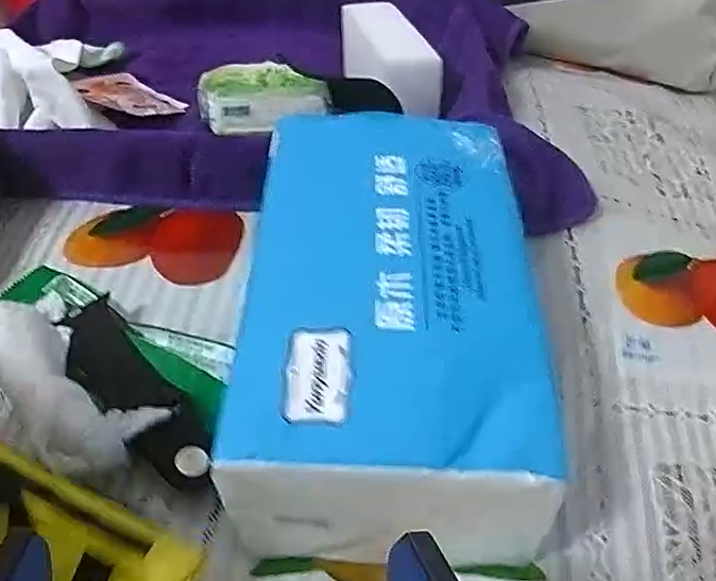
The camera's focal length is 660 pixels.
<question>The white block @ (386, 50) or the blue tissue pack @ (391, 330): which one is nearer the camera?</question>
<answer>the blue tissue pack</answer>
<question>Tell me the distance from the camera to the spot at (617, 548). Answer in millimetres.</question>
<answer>186 millimetres</answer>
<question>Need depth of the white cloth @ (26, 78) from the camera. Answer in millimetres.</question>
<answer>317 millimetres</answer>
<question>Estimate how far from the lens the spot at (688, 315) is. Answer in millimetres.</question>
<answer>258 millimetres</answer>
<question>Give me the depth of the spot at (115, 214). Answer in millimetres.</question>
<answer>298 millimetres</answer>
